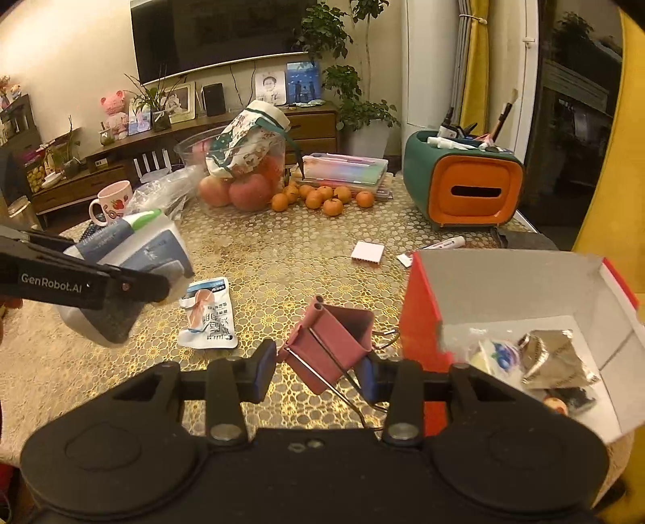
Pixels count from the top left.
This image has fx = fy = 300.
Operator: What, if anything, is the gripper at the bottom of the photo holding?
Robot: The gripper is holding a pink binder clip between its jaws.
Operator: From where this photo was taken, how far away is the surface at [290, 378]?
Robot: 0.293 m.
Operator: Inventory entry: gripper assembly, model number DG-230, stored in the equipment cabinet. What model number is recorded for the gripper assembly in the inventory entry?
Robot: DG-230
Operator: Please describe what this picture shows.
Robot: The picture shows a robot gripper above a table with a patterned covering, which holds fruit, an open box and various household items, with a television and a wooden cabinet in the background.
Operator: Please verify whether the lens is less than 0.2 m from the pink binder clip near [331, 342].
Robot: Yes.
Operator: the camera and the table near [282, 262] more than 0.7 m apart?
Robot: No.
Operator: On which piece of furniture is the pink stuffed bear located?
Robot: The pink stuffed bear is on the wooden cabinet along the back wall.
